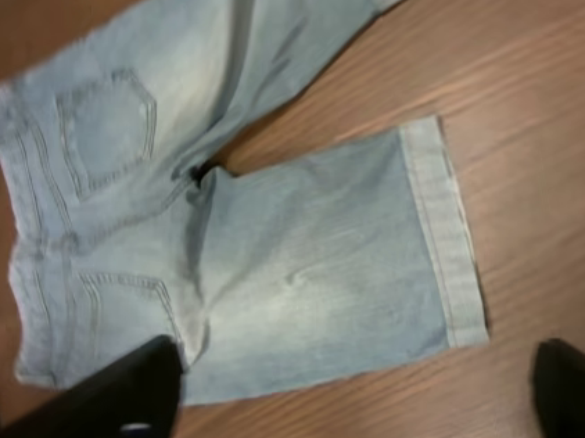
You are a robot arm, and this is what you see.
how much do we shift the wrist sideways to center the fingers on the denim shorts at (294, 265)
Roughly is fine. 6 cm left.
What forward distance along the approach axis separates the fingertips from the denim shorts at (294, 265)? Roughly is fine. 30 cm.
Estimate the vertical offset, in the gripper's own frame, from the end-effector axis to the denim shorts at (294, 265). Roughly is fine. 17 cm down.
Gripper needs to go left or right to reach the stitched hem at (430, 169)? Right.
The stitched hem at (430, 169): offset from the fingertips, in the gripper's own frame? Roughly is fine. 6 cm right, 7 cm down, 30 cm forward.
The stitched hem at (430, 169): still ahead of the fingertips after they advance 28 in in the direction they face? No.
